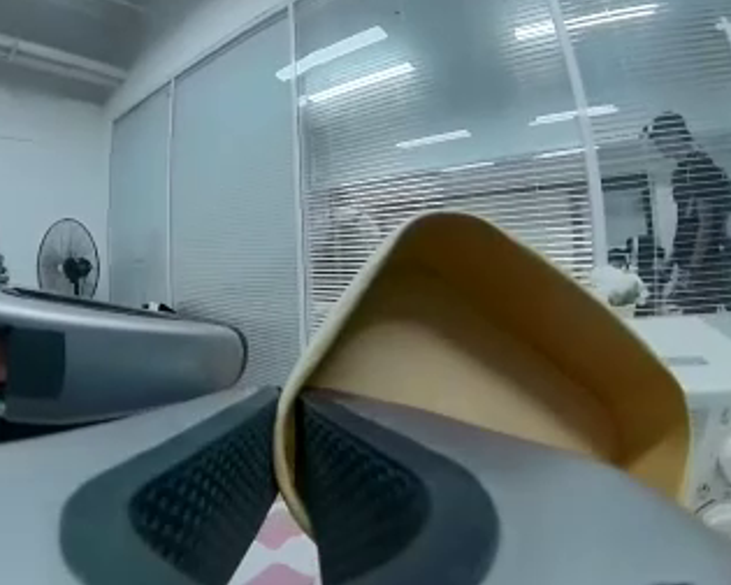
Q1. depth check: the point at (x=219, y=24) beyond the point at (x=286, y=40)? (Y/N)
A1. Y

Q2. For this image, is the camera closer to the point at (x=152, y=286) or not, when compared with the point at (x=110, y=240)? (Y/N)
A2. Y

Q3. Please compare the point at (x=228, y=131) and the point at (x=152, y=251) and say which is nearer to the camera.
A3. the point at (x=228, y=131)

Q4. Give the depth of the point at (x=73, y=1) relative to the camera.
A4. about 1.68 meters

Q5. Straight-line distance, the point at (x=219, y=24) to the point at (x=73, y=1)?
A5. about 1.87 meters

